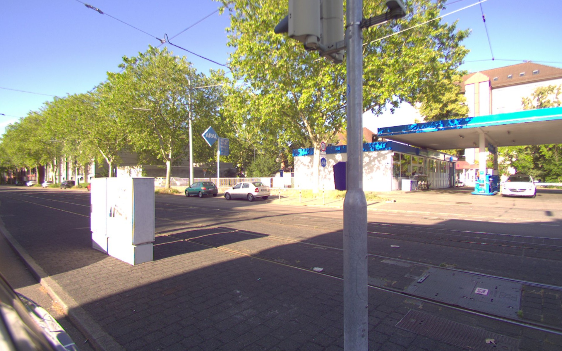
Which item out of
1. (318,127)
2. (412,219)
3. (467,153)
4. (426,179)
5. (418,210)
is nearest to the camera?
(412,219)

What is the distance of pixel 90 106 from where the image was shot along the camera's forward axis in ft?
140

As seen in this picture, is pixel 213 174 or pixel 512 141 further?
pixel 213 174

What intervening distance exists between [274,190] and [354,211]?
53.4ft

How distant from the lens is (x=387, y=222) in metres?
9.23

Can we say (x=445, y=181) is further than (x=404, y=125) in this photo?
Yes

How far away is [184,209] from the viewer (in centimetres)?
1400

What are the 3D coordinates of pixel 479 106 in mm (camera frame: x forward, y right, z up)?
(49395, 34330, 11107)

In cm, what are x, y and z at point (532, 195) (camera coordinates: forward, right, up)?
(1804, 1583, -126)

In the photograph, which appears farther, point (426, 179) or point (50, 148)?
point (50, 148)

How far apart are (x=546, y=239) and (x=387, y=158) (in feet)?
55.3

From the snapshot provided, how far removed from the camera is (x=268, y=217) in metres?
10.3

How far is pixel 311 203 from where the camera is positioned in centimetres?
1875

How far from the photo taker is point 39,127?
59254mm

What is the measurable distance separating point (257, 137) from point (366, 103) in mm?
53453

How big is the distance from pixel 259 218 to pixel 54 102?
5655cm

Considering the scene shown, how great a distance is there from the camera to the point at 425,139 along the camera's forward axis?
2522cm

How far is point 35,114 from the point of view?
62.4 metres

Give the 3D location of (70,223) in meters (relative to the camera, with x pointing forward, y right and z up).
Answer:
(9.48, -6.69, -1.56)

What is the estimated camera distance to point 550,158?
36.5 metres

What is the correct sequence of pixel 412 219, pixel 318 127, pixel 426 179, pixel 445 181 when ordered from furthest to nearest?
pixel 445 181
pixel 426 179
pixel 318 127
pixel 412 219

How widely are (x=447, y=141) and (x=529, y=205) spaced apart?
1369 cm

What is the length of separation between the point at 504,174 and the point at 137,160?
214 ft
